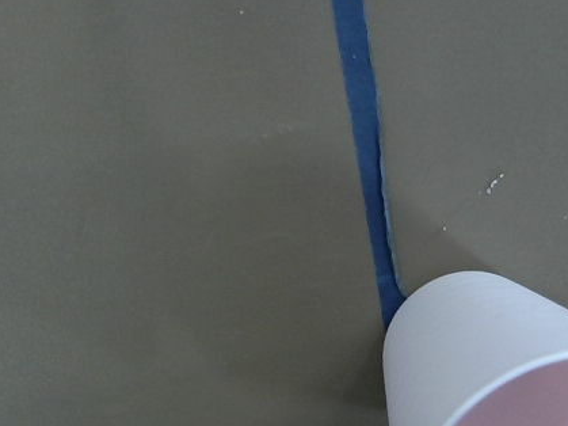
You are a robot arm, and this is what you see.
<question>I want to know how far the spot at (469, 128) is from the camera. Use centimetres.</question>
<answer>20.3 centimetres</answer>
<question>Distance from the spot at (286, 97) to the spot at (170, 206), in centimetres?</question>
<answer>5.1 centimetres</answer>
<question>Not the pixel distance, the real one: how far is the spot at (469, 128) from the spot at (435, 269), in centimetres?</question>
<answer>4.9 centimetres</answer>
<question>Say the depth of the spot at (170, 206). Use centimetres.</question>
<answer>20.6 centimetres</answer>
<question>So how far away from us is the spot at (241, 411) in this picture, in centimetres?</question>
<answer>22.2 centimetres</answer>
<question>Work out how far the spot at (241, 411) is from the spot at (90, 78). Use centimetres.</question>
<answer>12.1 centimetres</answer>
